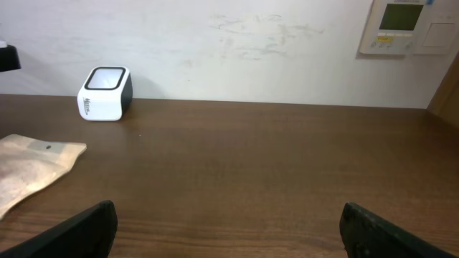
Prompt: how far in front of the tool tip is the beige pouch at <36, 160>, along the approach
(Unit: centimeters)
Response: 25

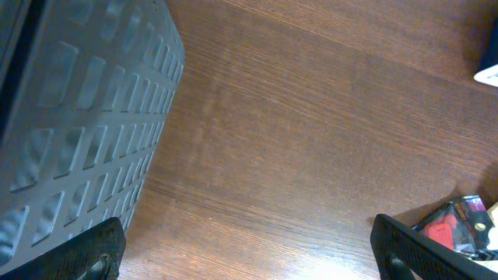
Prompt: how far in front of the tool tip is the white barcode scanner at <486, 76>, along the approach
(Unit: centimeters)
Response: 24

